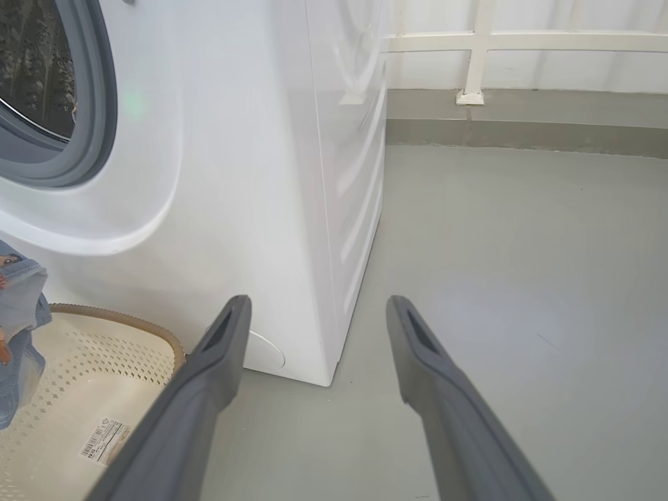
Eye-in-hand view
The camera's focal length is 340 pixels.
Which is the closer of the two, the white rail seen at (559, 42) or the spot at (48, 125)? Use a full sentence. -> Comparing the white rail seen at (559, 42) and the spot at (48, 125), the smaller distance from the camera belongs to the spot at (48, 125).
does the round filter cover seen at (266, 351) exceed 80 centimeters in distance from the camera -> no
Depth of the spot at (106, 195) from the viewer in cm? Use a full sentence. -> In camera coordinates, the spot at (106, 195) has a depth of 30.3 centimeters.
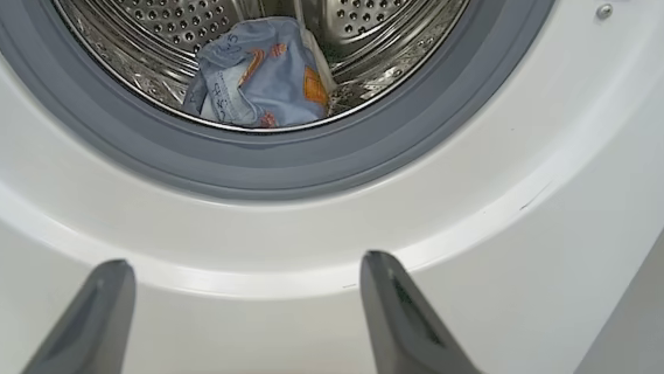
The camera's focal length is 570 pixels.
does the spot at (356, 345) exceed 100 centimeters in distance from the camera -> no
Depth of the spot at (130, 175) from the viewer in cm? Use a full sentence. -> In camera coordinates, the spot at (130, 175) has a depth of 36.4 centimeters.
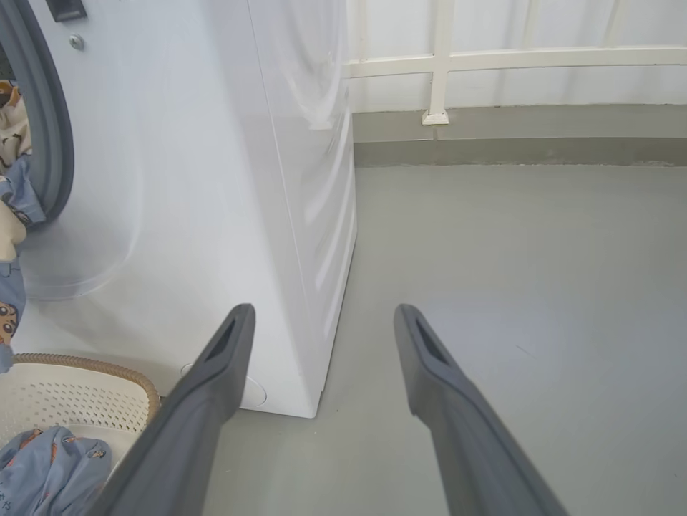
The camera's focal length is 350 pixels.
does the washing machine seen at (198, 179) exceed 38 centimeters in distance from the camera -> no
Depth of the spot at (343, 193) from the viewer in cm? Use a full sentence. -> In camera coordinates, the spot at (343, 193) has a depth of 52.9 centimeters.
